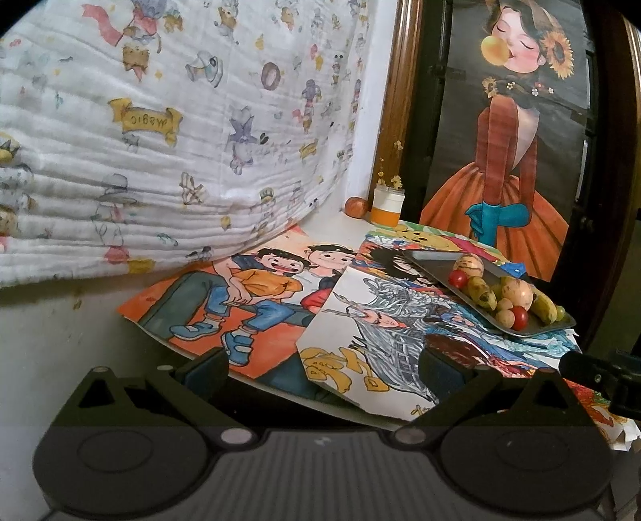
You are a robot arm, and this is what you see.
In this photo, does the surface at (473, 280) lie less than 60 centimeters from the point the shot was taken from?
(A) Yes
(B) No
A

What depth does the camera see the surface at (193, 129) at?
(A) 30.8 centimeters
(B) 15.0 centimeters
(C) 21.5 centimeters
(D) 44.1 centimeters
C

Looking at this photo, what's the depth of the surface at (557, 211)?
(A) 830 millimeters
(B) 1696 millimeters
A

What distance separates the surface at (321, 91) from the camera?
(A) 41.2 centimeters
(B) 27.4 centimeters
A

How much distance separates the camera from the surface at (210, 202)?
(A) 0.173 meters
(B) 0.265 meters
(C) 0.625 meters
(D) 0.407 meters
B

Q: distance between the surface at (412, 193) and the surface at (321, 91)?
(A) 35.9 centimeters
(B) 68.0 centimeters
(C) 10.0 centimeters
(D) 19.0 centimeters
B

